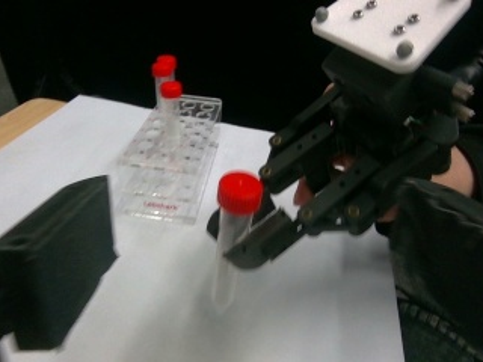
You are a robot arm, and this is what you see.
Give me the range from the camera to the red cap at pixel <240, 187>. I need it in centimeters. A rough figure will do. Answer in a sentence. The camera sees the red cap at pixel <240, 187> at a depth of 16 centimeters.
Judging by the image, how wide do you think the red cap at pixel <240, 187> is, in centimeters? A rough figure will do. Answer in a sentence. A grasp on the red cap at pixel <240, 187> requires a jaw opening of about 2 centimeters.
